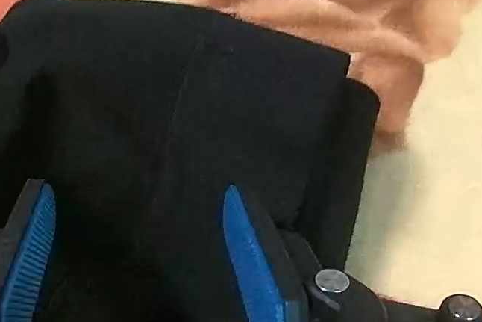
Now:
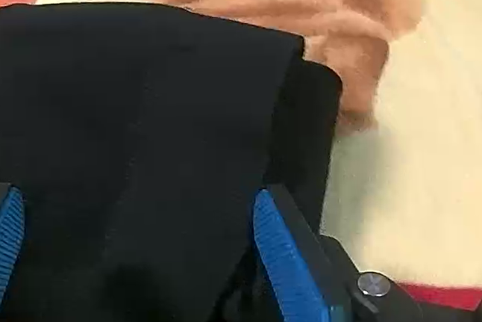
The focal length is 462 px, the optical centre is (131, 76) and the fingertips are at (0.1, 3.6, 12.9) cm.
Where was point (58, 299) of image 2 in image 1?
[85, 303]
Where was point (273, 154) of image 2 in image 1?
[312, 171]
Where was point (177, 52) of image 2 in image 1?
[215, 57]
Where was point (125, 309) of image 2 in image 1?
[152, 318]
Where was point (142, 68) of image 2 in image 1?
[179, 70]
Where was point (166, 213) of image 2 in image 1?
[204, 223]
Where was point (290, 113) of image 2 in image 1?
[329, 130]
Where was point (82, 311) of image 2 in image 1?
[108, 317]
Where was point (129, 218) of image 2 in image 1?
[164, 226]
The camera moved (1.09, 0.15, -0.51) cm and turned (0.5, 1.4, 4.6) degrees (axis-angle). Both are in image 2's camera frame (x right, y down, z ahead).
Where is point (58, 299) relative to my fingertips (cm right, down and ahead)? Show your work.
Match in image 1: (85, 303)
Lens distortion: too large to triangulate
Depth ≈ 14.4 cm
Right of the camera ≈ -2.5 cm
Down from the camera ≈ 7.7 cm
From the fingertips = (right, down, depth) − fingertips = (-2.5, 7.7, 14.4) − (0.1, 3.6, 12.9) = (-2.6, 4.1, 1.5) cm
Between the fingers? no
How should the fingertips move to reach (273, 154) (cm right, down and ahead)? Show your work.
Match in image 1: (312, 171)
Lens distortion: too large to triangulate
Depth ≈ 14.5 cm
Right of the camera ≈ 4.7 cm
Down from the camera ≈ 2.5 cm
From the fingertips = (right, down, depth) − fingertips = (4.7, 2.5, 14.5) − (0.1, 3.6, 12.9) = (4.6, -1.1, 1.6) cm
Between the fingers? no
